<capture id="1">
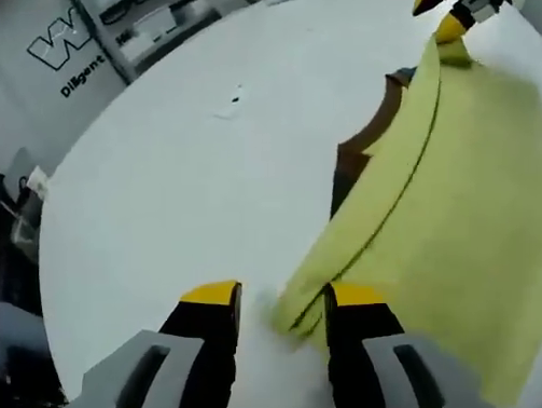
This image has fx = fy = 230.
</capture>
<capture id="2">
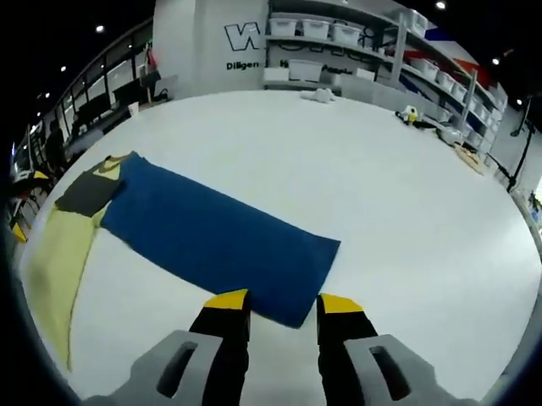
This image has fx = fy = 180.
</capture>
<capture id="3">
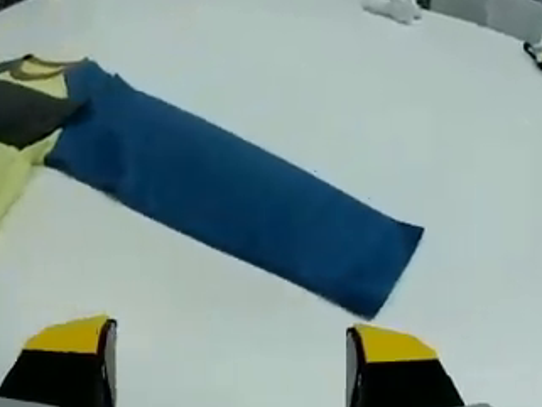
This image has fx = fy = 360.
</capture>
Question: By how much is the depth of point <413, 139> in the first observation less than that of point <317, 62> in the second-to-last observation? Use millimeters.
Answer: 1364 mm

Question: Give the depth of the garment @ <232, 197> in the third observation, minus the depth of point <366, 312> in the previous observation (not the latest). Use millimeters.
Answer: 144 mm

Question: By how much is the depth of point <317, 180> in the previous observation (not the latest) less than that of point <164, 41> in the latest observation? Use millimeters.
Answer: 256 mm

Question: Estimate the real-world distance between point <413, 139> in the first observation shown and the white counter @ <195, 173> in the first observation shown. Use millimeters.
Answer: Approximately 205 mm

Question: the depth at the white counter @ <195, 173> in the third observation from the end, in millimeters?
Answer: Approximately 224 mm

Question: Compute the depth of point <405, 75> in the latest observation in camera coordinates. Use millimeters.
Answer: Approximately 476 mm

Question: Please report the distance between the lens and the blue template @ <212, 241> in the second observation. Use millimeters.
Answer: Approximately 162 mm

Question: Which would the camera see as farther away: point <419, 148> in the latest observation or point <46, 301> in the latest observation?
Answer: Point <419, 148> in the latest observation

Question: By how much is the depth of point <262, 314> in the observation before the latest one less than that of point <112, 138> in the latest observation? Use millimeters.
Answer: 174 mm

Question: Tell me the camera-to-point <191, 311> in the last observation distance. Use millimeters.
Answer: Approximately 198 mm

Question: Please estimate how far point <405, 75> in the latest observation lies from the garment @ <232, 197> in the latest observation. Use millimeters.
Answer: Approximately 361 mm

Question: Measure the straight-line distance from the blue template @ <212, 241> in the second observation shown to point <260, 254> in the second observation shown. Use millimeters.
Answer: Approximately 49 mm

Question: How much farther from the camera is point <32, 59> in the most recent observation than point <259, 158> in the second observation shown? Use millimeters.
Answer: 152 mm

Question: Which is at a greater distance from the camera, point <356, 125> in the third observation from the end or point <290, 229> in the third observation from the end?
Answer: Point <356, 125> in the third observation from the end

